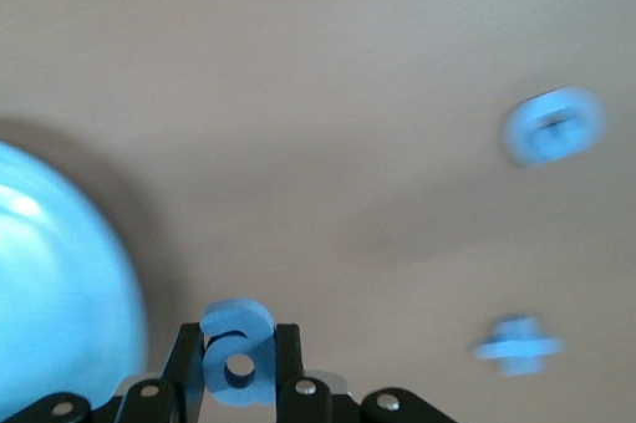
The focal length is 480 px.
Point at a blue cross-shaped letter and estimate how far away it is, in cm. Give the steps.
Position in the image: (518, 346)
Endpoints: (502, 368), (539, 326)
Span in the image = sqrt((539 - 502)^2 + (368 - 326)^2) = 56 px
Physical span: about 2.9 cm
Distance = focal length * physical span / span in the image = 480 * 2.9 / 56 = 24.9 cm
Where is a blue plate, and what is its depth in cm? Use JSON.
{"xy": [6, 302], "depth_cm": 26.1}
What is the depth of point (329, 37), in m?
0.227
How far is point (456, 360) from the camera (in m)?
0.249
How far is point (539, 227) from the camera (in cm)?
23.3
